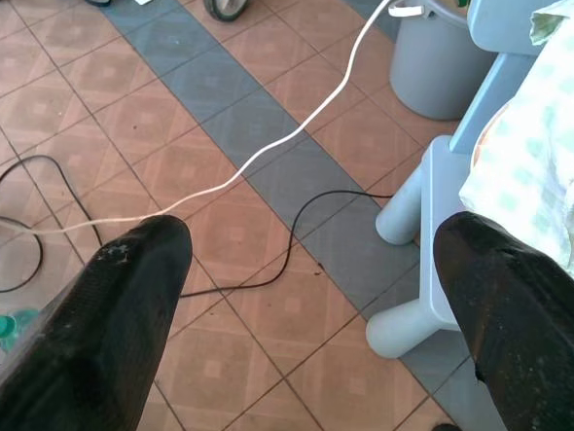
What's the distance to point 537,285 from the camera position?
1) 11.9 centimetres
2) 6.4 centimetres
2) 6.4 centimetres
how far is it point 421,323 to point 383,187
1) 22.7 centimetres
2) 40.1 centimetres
2) 40.1 centimetres
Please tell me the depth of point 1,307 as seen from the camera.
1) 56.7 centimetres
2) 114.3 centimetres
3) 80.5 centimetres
3) 80.5 centimetres
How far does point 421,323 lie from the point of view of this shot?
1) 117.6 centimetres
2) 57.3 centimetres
2) 57.3 centimetres
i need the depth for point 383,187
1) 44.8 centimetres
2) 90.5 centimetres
2) 90.5 centimetres
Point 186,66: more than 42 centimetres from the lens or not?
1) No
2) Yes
2) Yes
